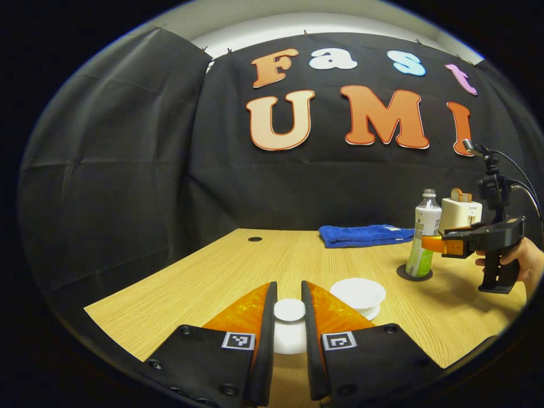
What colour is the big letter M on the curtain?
Orange.
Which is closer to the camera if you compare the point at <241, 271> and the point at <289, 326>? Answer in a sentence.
Between the point at <289, 326> and the point at <241, 271>, the nearer to the camera turns out to be the point at <289, 326>.
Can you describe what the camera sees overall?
A gripper's two jaws reach over a light wooden table, with white round items near them and a folded cloth further back. On the right, a hand holds a second gripper beside a bottle. Dark curtains surround the table, and large cut-out letters hang on the back one.
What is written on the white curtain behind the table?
The curtain is black; it says "Fast UMI".
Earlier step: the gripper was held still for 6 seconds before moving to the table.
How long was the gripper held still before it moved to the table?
It was held still for 6 seconds.
